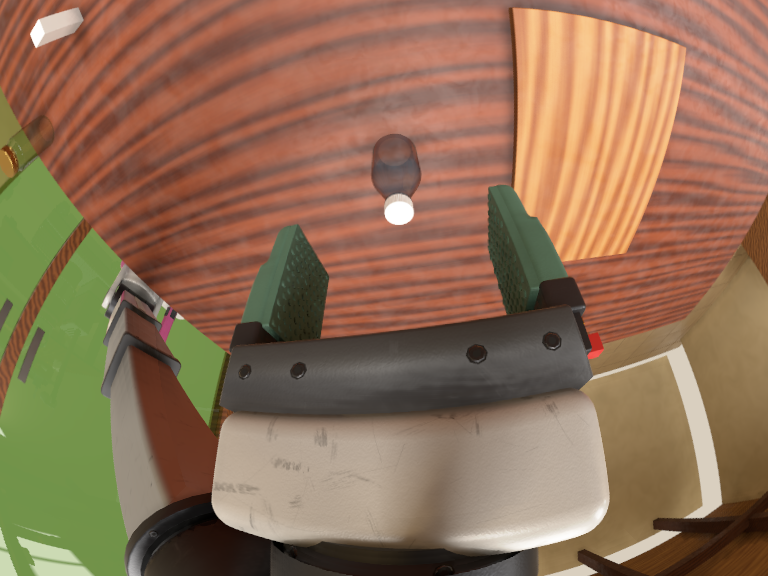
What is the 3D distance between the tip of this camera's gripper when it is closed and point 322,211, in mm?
404

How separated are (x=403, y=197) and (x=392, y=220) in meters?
0.029

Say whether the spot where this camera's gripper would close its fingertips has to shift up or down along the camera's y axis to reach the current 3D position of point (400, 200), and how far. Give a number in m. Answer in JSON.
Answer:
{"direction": "up", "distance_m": 0.070}

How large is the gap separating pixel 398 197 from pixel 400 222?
1.16 inches

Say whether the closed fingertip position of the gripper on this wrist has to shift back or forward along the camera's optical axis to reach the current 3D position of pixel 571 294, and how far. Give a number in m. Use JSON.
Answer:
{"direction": "back", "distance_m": 0.061}

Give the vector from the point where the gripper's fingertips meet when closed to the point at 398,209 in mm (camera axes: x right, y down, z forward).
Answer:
(9, -61, 179)

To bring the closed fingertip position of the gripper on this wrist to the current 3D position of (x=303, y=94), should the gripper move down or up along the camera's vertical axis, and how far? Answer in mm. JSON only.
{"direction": "up", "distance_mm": 244}

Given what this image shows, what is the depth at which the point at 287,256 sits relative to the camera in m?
0.110

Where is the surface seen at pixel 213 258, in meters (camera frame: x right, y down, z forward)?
(-0.385, -0.067, 0.584)

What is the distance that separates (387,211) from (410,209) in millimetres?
25

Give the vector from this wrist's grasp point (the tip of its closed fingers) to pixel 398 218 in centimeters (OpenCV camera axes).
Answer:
(1.0, -5.3, 18.9)

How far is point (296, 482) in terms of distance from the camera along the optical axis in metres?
0.051

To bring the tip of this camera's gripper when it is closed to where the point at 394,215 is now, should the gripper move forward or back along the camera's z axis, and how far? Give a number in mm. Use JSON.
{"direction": "forward", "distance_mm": 185}

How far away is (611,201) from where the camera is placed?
1.431 feet

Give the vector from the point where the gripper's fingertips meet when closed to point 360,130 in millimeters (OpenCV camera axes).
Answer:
(-41, -206, 254)

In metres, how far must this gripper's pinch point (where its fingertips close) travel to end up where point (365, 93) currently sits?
0.321

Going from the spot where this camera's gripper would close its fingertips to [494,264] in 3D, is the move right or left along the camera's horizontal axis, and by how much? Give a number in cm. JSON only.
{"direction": "right", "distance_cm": 4.2}

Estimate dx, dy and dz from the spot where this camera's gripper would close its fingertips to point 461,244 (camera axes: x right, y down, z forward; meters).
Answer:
(0.147, -0.063, 0.435)

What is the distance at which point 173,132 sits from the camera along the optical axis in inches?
13.66

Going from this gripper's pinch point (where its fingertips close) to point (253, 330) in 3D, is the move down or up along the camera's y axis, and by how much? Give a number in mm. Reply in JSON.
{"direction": "down", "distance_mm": 37}
